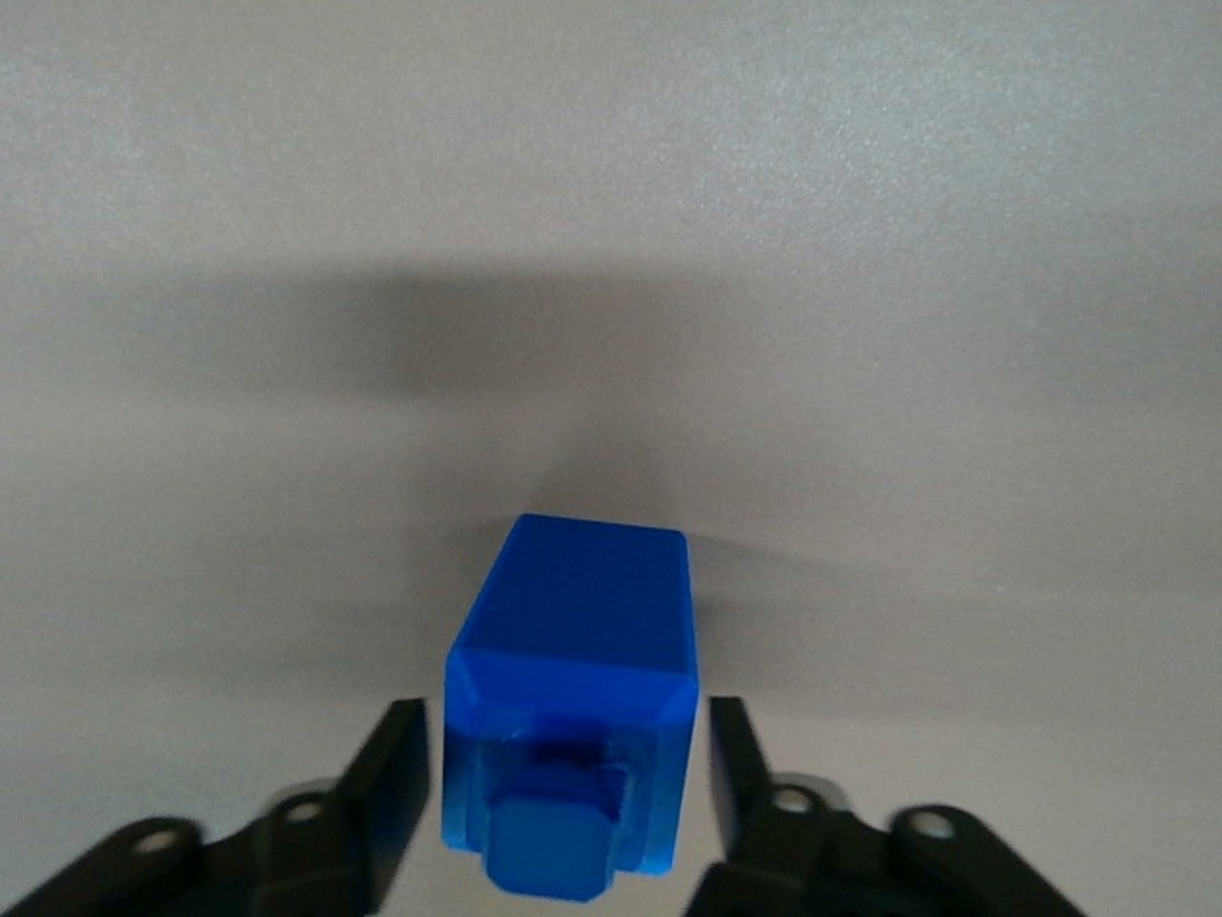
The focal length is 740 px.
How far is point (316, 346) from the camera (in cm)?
18.3
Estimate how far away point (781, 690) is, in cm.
20.4
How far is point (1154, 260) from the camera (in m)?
0.167
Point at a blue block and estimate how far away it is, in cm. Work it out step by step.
Location: (571, 728)
Opposite edges: (445, 695), (694, 724)
Span in pixels = √((694 − 445)² + (724 − 695)²) = 251 px
Real span ≈ 4.5 cm
Distance from the camera = focal length × real span ÷ span in pixels = 740 × 4.5 ÷ 251 = 13.3 cm
